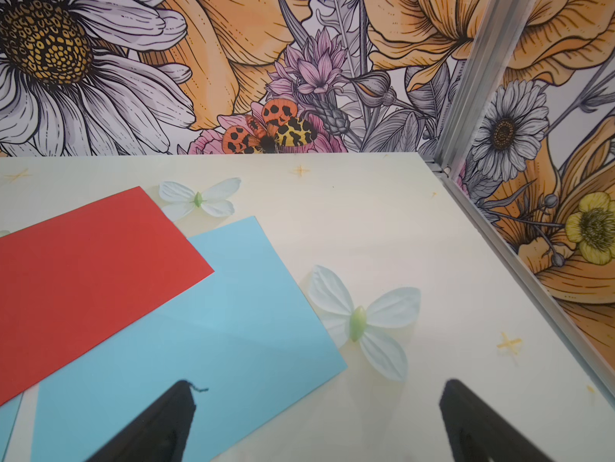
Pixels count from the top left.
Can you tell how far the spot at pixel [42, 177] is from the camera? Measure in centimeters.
36.5 cm.
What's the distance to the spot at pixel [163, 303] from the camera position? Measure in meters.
0.226 m.
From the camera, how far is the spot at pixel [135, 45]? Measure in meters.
0.347 m.
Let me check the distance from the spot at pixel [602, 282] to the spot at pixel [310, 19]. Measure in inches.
16.9 in.
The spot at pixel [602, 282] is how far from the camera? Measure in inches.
9.6 in.
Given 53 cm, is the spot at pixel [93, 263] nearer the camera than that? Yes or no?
Yes.
